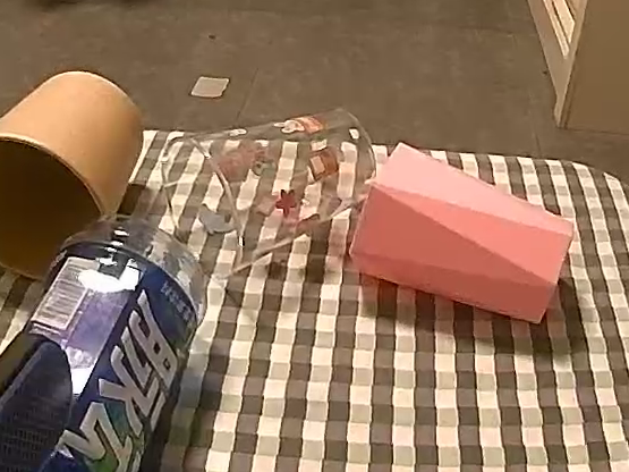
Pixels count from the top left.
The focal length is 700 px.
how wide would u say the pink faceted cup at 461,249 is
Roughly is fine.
approximately 6cm
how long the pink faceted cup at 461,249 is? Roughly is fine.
approximately 10cm
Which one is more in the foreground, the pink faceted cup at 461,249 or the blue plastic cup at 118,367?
the blue plastic cup
